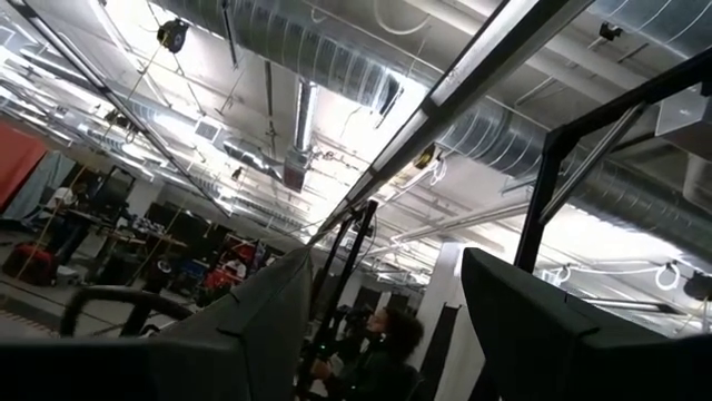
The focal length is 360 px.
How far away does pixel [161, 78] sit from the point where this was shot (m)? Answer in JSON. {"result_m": 4.5}
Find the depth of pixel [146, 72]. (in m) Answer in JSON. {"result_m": 4.4}
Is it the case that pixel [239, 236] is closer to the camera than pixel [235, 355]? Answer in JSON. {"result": false}
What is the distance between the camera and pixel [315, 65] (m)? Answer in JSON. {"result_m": 2.5}
